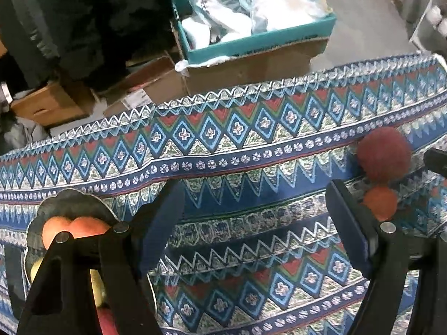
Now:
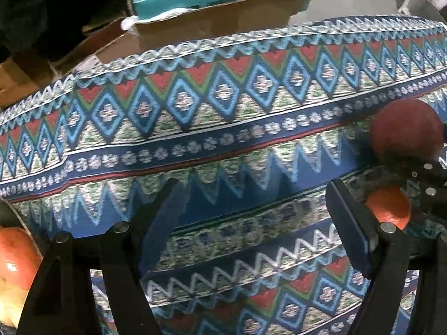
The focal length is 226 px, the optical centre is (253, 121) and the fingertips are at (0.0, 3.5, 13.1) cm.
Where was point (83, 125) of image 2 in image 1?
[165, 142]
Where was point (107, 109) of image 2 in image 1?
[183, 132]
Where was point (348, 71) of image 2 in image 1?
[352, 106]
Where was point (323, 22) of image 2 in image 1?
[333, 69]
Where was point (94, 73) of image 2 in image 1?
[169, 105]
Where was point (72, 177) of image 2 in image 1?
[156, 177]
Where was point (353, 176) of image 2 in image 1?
[355, 180]
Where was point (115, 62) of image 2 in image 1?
[186, 99]
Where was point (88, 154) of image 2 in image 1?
[170, 161]
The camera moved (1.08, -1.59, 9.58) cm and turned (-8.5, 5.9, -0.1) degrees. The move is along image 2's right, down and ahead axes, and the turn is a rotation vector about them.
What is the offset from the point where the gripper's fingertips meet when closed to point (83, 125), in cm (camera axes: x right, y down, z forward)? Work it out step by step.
Match in image 1: (165, 142)
Lens distortion: too large to triangulate
Estimated depth ~ 15.2 cm
Right of the camera ~ -14.4 cm
Down from the camera ~ 0.4 cm
Offset = (right, down, depth) - fingertips = (-14.4, 0.4, 15.2) - (0.0, 3.5, 13.1) = (-14.4, -3.1, 2.1) cm
Would the fingertips close on that exact spot? no
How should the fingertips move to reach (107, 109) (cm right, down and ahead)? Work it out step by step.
Match in image 1: (183, 132)
Lens distortion: too large to triangulate
Estimated depth ~ 16.6 cm
Right of the camera ~ -12.7 cm
Down from the camera ~ -1.0 cm
Offset = (right, down, depth) - fingertips = (-12.7, -1.0, 16.6) - (0.0, 3.5, 13.1) = (-12.7, -4.5, 3.5) cm
Would the fingertips close on that exact spot? no
